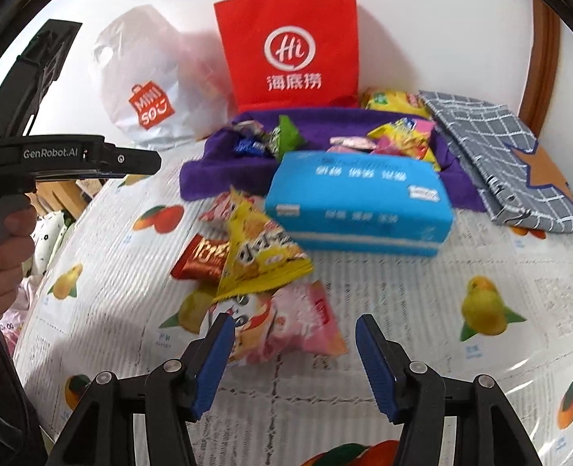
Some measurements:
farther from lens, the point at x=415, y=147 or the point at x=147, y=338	the point at x=415, y=147
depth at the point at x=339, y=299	18.7 centimetres
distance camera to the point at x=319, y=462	10.3 centimetres
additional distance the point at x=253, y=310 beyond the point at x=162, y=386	8.5 centimetres
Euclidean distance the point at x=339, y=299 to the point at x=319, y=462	12.6 centimetres
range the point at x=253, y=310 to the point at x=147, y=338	11.3 centimetres
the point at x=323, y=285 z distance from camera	19.8 centimetres
